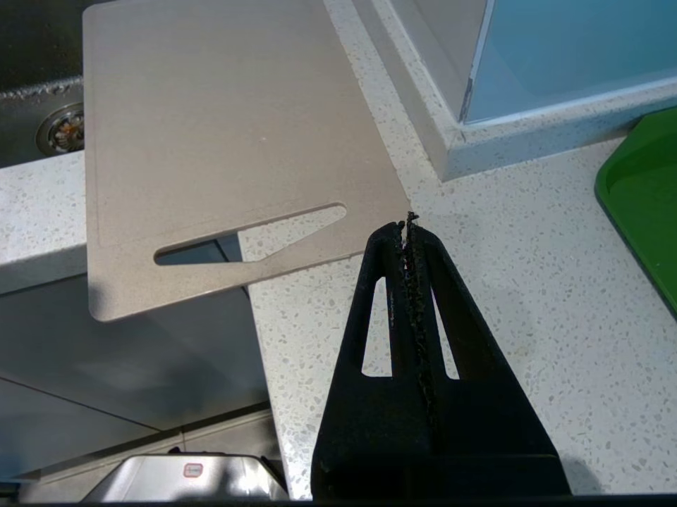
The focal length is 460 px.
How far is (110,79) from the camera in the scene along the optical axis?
0.438 meters

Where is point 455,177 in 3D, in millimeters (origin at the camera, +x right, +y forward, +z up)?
(93, 359, 60)

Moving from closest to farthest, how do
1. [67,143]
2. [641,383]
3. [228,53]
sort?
[641,383]
[228,53]
[67,143]

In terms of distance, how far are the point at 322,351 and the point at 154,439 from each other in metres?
0.932

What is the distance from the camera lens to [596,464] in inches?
10.34

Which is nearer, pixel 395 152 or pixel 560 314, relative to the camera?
pixel 560 314

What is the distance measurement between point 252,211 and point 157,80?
0.180 meters

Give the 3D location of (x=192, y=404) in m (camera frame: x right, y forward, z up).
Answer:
(-0.265, 0.838, -0.275)

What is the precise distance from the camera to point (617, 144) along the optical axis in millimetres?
369

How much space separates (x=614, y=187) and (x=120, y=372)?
618mm

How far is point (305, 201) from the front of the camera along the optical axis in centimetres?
35.8

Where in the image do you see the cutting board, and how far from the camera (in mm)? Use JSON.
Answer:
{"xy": [217, 127], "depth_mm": 399}

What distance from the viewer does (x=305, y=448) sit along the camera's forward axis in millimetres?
276

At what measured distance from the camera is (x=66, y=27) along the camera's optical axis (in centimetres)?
69.5

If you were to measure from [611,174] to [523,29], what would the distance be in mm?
149

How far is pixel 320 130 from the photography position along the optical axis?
387 millimetres

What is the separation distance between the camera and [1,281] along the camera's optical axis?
1.236ft

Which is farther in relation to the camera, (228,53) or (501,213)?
(228,53)
